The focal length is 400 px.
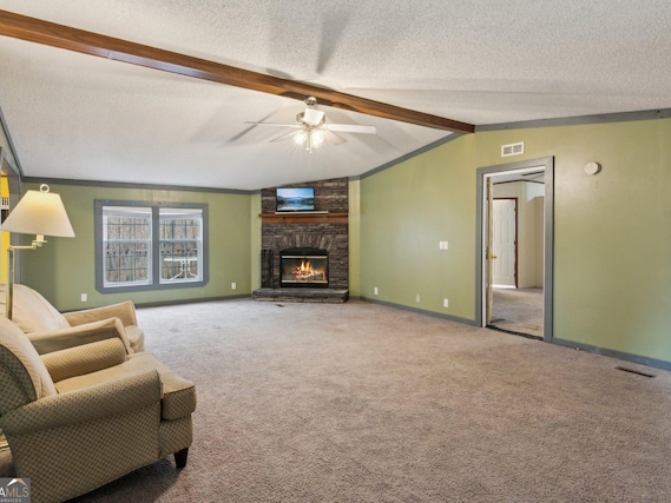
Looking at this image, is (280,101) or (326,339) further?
(326,339)

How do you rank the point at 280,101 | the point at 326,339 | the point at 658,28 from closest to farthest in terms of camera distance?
the point at 658,28 < the point at 280,101 < the point at 326,339

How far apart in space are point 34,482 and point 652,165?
5.19 m

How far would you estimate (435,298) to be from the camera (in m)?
6.06

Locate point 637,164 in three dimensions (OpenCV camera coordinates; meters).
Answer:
(3.00, -0.87, 3.95)

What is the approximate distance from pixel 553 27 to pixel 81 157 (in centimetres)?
564

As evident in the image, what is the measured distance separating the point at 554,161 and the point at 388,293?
3.45m

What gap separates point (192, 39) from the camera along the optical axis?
2731mm

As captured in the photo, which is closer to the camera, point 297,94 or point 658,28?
point 658,28

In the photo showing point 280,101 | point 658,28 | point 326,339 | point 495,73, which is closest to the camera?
point 658,28

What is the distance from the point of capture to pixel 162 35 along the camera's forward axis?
106 inches

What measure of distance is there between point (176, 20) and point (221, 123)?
2004 mm

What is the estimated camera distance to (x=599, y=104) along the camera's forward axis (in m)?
3.86

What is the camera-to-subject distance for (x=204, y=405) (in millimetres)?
2888

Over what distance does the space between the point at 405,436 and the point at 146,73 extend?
11.0ft

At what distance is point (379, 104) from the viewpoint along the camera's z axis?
4152 millimetres

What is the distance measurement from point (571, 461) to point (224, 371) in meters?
2.73

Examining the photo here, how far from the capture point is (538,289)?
916 cm

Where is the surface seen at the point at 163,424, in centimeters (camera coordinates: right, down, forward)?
(-88, 88, 201)

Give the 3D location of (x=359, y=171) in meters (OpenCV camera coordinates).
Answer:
(0.45, -1.52, 7.50)

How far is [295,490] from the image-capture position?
1.92m

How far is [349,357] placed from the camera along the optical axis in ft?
13.3

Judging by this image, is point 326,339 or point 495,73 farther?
point 326,339
